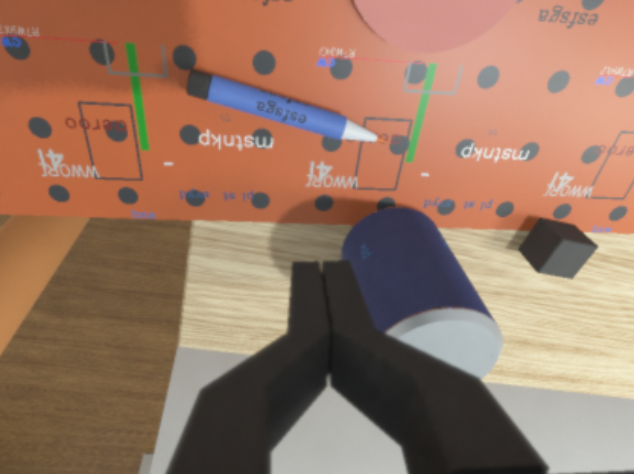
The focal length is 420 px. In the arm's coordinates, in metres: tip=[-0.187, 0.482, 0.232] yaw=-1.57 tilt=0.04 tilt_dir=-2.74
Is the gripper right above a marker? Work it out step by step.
Marker: at (275, 107)
Spot straight below the gripper: (292, 119)
Gap right in the image ≈ -0.009 m
Gap up in the image ≈ 0.007 m
Image right, in the arm's axes = (cos(yaw), sin(yaw)) = (cos(-1.57), sin(-1.57)) = (0.001, -1.000)
Image up, in the arm's axes = (-sin(yaw), cos(yaw)) = (1.000, 0.001)
Move = gap right · image right + gap up · image up = -0.009 · (0.001, -1.000) + 0.007 · (1.000, 0.001) = (0.007, 0.009) m
Goal = tip + move = (-0.187, 0.482) + (0.007, 0.009) = (-0.180, 0.491) m
Length of the move = √(0.007² + 0.009²) = 0.011 m
Lined up (within 0.02 m)? 0.011 < 0.02, so yes
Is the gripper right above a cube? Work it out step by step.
Cube: at (557, 248)
Spot straight below the gripper: (292, 119)
Gap right in the image ≈ 0.179 m
Gap up in the image ≈ -0.090 m
Image right, in the arm's axes = (cos(yaw), sin(yaw)) = (cos(-1.57), sin(-1.57)) = (0.001, -1.000)
Image up, in the arm's axes = (-sin(yaw), cos(yaw)) = (1.000, 0.001)
Move = gap right · image right + gap up · image up = 0.179 · (0.001, -1.000) + (-0.090) · (1.000, 0.001) = (-0.090, -0.179) m
Goal = tip + move = (-0.187, 0.482) + (-0.090, -0.179) = (-0.277, 0.303) m
Length of the move = √((-0.090)² + (-0.179)²) = 0.200 m
Lined up (within 0.02 m)? 0.200 ≥ 0.02, so no
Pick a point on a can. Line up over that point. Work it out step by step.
Can: at (421, 289)
Spot straight below the gripper: (292, 119)
Gap right in the image ≈ 0.063 m
Gap up in the image ≈ -0.068 m
Image right, in the arm's axes = (cos(yaw), sin(yaw)) = (cos(-1.57), sin(-1.57)) = (0.001, -1.000)
Image up, in the arm's axes = (-sin(yaw), cos(yaw)) = (1.000, 0.001)
Move = gap right · image right + gap up · image up = 0.063 · (0.001, -1.000) + (-0.068) · (1.000, 0.001) = (-0.068, -0.063) m
Goal = tip + move = (-0.187, 0.482) + (-0.068, -0.063) = (-0.255, 0.419) m
Length of the move = √((-0.068)² + (-0.063)²) = 0.093 m
Already lined up (within 0.02 m)? 0.093 ≥ 0.02, so no
